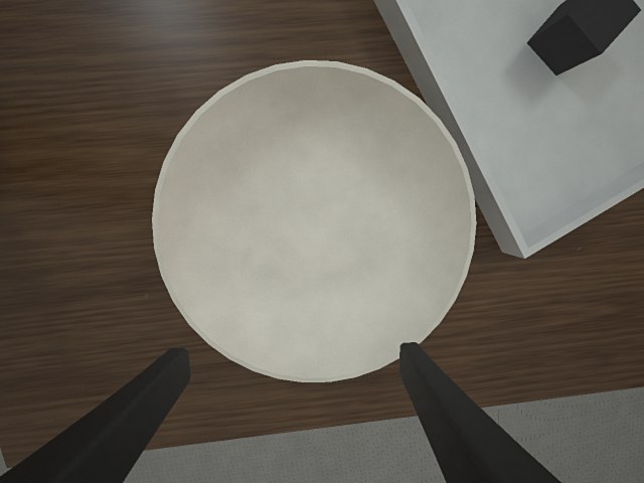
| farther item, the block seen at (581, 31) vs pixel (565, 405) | Pixel (565, 405) |
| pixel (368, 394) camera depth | 235 mm |
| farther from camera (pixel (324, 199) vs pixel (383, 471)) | Pixel (383, 471) |
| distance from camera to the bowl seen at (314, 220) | 206 mm |
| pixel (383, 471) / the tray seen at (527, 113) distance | 1409 mm |
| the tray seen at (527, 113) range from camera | 203 mm |
